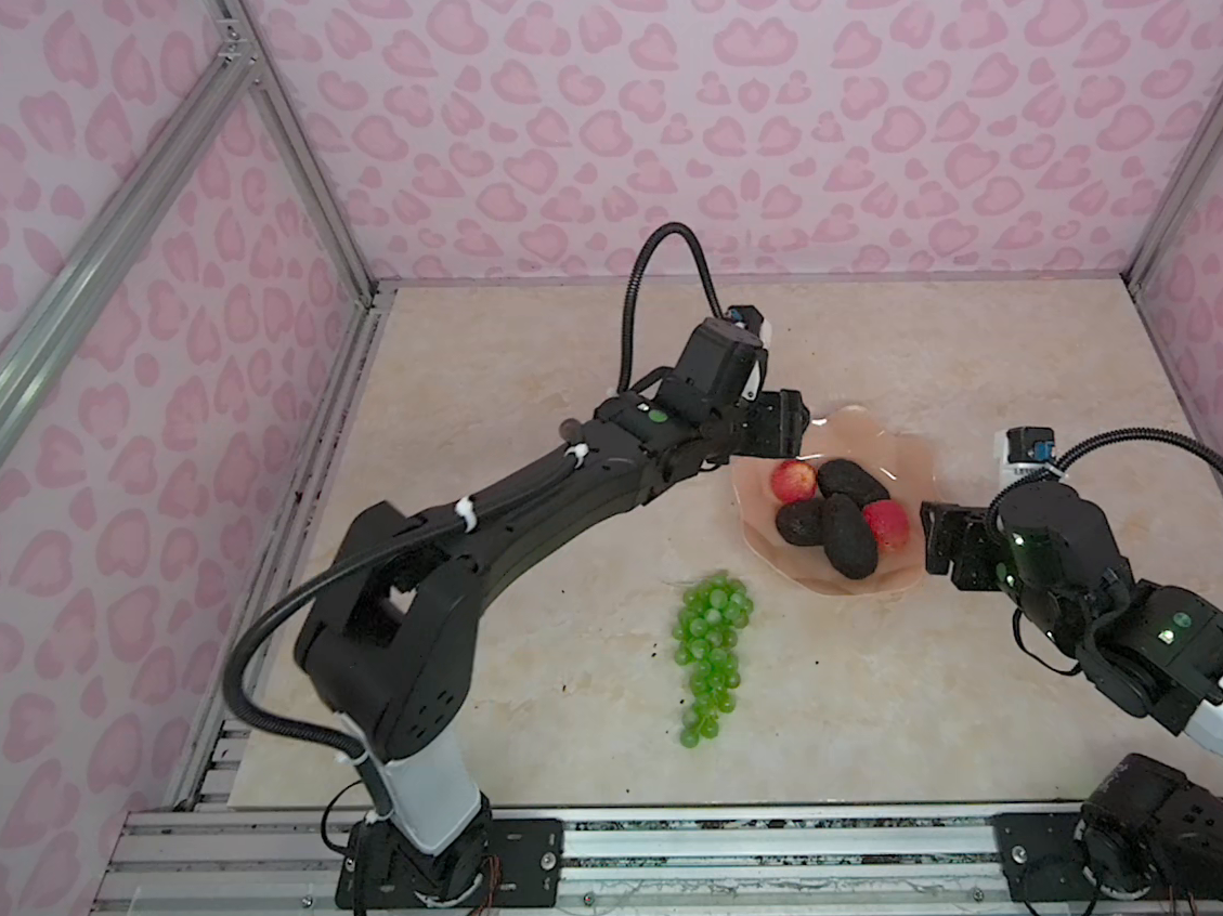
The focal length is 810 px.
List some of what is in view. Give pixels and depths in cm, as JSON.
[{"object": "dark avocado", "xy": [847, 537], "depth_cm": 87.8}, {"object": "red apple", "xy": [890, 526], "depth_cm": 90.0}, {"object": "dark avocado", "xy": [799, 522], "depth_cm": 91.6}, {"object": "aluminium base rail", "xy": [957, 862], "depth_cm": 75.8}]
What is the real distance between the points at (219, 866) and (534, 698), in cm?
31.4
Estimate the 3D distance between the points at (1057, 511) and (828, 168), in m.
0.662
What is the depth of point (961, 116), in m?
1.063
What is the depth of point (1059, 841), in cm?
75.5
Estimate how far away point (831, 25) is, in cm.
97.4
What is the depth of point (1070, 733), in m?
0.824
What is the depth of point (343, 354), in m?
1.213
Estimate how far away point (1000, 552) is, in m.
0.677
